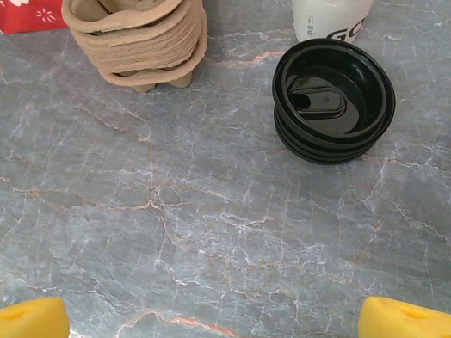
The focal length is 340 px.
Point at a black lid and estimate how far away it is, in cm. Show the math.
Location: (333, 94)
Endpoints: (333, 40), (333, 162)
Size in the image = 162 − 40 = 122 px
True size ≈ 9.4 cm
Depth = focal length × true size / size in the image = 340 × 9.4 / 122 = 26.2 cm
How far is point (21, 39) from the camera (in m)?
0.413
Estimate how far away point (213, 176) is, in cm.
30.7
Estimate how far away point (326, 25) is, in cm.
28.9
